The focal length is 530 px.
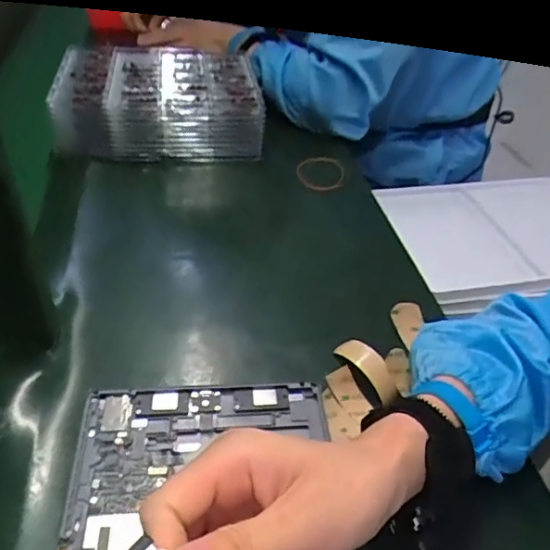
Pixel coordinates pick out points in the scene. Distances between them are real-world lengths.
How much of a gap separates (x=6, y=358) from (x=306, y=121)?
472mm

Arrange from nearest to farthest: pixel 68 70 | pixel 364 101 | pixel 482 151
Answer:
1. pixel 364 101
2. pixel 68 70
3. pixel 482 151

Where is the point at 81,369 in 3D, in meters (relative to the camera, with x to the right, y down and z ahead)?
(-0.150, 0.073, 0.405)

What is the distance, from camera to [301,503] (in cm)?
22.4

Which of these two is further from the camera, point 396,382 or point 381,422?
point 396,382

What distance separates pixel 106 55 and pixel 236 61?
179 millimetres

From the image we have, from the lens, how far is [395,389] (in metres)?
0.42

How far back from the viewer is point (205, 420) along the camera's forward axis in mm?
365

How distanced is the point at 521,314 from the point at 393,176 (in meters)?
0.57

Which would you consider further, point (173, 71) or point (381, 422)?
point (173, 71)

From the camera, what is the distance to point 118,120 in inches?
25.22

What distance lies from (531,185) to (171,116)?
0.55 meters

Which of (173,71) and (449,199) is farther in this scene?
(449,199)

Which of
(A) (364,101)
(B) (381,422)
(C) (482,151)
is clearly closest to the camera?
(B) (381,422)

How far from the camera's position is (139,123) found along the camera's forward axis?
25.15 inches

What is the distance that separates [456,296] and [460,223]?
29.1 centimetres

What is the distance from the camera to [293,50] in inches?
27.23

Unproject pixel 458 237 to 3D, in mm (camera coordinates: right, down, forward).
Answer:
(326, -67, 932)

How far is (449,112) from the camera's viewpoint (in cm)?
77.3

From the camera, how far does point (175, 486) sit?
0.734 ft

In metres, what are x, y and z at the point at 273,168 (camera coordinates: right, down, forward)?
(-0.002, -0.136, 0.670)

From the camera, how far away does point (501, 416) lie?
329mm

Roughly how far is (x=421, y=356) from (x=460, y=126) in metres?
0.64
